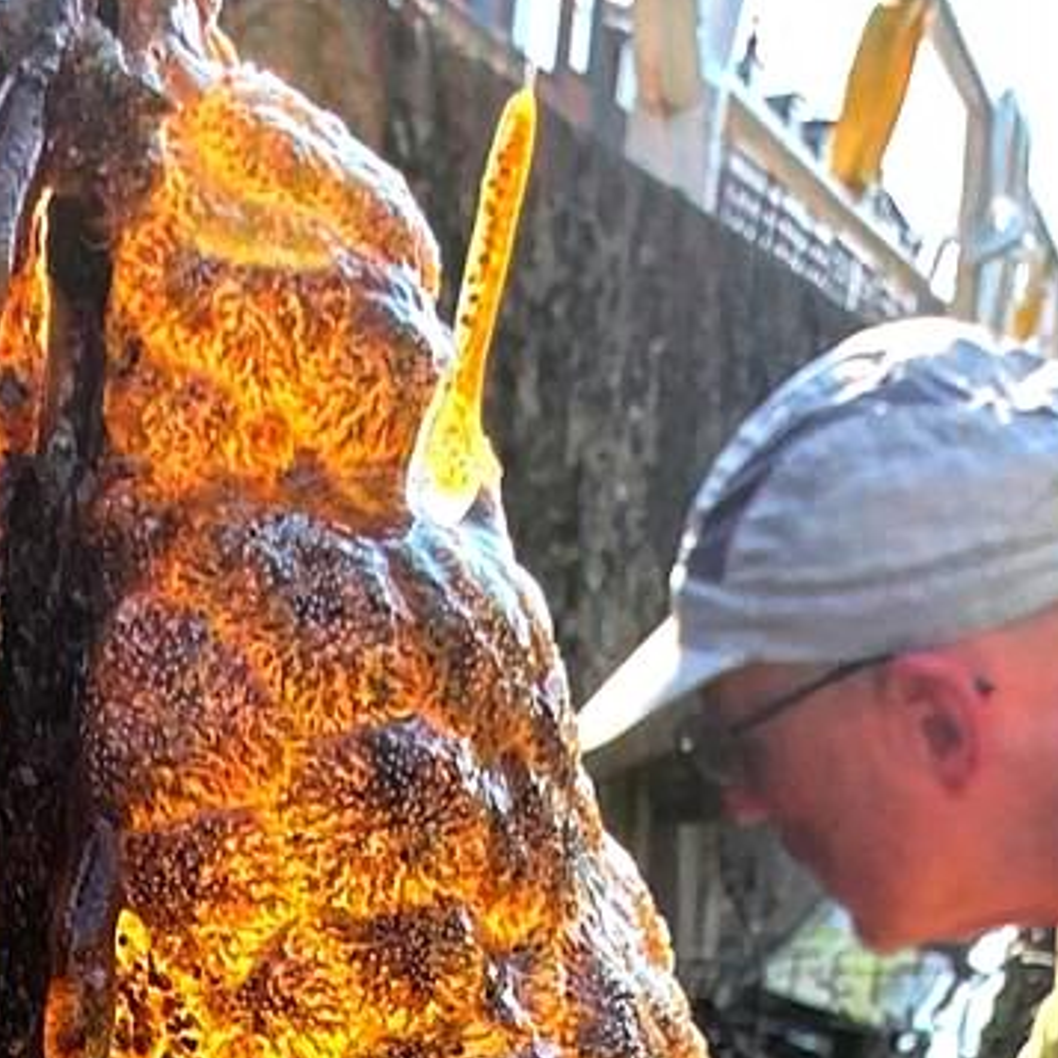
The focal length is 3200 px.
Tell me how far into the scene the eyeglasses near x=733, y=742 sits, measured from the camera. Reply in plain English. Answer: The camera is separated from the eyeglasses near x=733, y=742 by 5.0 feet.
